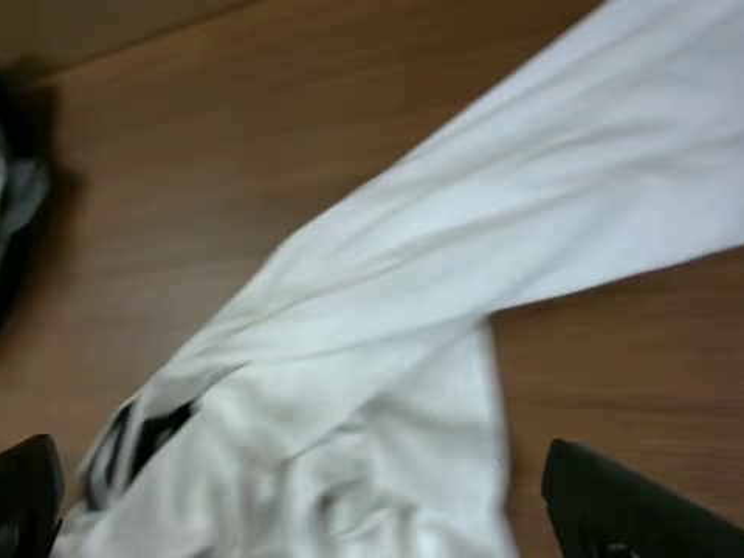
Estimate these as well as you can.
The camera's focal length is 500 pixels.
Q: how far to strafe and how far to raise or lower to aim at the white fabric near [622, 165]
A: Right by 0.164 m and up by 0.015 m
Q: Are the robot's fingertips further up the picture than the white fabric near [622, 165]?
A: No
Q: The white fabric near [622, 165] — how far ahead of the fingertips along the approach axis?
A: 0.197 m
